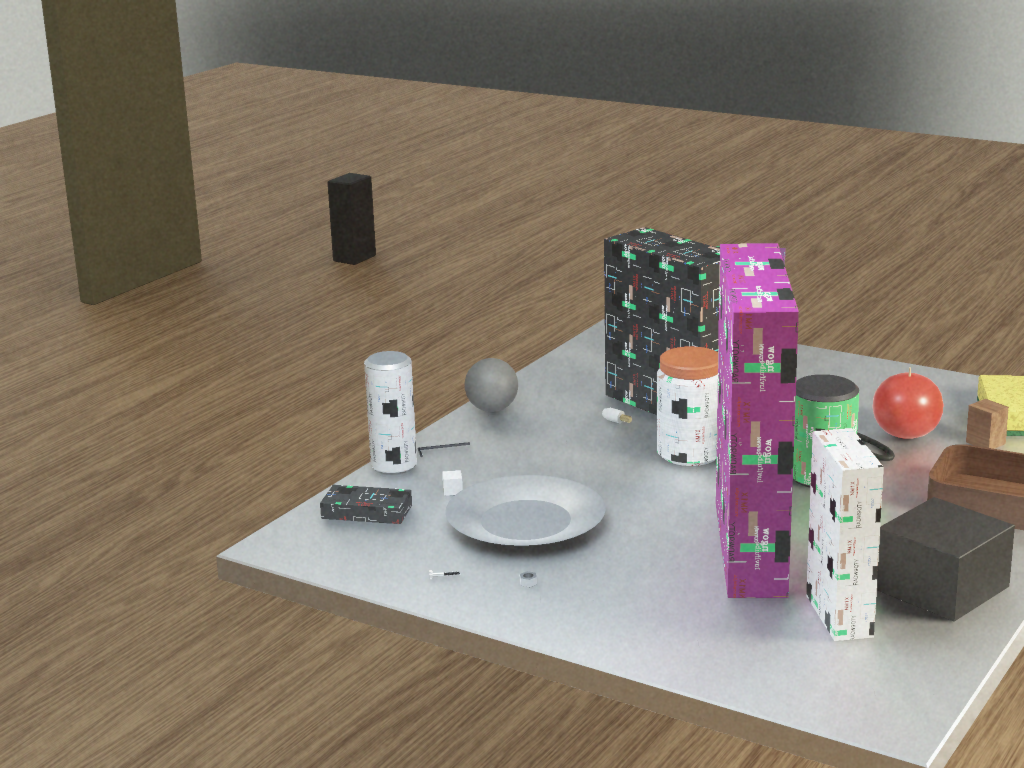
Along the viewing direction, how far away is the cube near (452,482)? The distance from the camera to the cube near (452,482) comes out to 6.2 ft.
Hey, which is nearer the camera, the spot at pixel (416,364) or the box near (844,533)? Of the spot at pixel (416,364) and the box near (844,533), the one in front from the camera's view is the box near (844,533).
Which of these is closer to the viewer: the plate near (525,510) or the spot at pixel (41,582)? Comparing the plate near (525,510) and the spot at pixel (41,582), the smaller distance from the camera belongs to the plate near (525,510).
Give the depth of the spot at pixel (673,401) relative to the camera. Measured from the camera, the spot at pixel (673,401) is 6.3 ft away.
